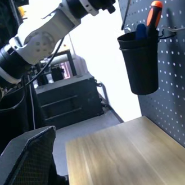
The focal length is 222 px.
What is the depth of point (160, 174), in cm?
46.6
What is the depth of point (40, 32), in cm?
35.5
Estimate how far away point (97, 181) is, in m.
0.499
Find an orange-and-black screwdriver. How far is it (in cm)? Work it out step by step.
Position in the image: (154, 14)
Edge pixels: (148, 34), (159, 1)
Apparent span = sqrt((159 - 148)^2 + (34 - 1)^2) = 35 px
True span ≈ 5.9 cm
Distance = focal length * true span / apparent span = 222 * 5.9 / 35 = 37.4 cm
